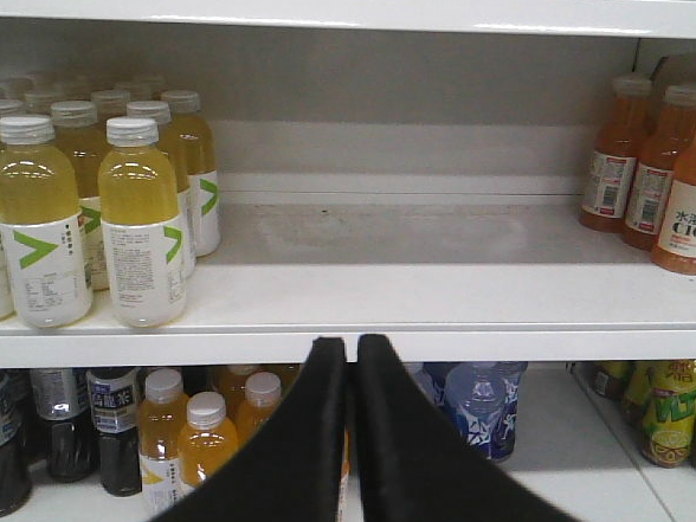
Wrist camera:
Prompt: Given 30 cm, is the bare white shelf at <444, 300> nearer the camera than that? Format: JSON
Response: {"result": false}

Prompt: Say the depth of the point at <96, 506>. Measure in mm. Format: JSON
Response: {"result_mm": 724}

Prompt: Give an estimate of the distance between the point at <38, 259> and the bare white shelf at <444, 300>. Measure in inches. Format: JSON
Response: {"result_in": 14.9}

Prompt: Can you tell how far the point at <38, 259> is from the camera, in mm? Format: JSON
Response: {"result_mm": 492}

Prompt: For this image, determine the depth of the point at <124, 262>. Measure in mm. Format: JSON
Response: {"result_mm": 502}

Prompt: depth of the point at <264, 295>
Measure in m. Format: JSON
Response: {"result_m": 0.604}

